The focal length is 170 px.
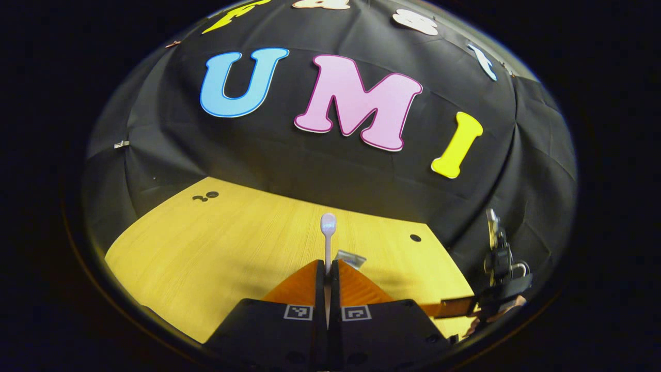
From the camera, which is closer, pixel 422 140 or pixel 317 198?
pixel 422 140

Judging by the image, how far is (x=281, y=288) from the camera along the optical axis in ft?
0.293

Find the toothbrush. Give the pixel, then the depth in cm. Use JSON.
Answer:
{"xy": [327, 232], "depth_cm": 14.6}

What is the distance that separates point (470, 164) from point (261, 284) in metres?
0.838

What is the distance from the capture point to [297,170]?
0.568 metres

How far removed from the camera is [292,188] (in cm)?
61.2

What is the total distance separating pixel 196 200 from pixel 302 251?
1.448ft

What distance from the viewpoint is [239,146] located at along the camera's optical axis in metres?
0.519

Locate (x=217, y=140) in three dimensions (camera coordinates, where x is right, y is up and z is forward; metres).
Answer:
(-0.428, 0.215, 0.501)

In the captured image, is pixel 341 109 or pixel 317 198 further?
pixel 317 198

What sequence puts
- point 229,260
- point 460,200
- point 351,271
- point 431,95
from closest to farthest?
point 351,271 < point 229,260 < point 431,95 < point 460,200

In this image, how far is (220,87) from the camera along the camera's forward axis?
1.187ft

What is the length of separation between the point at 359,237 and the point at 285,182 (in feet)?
1.137

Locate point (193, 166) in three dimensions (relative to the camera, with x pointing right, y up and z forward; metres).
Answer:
(-0.614, 0.124, 0.550)

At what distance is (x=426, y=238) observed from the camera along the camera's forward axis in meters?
0.584

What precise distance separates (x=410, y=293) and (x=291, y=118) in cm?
67.3

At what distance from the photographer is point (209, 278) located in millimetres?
237

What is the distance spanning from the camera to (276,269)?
332mm
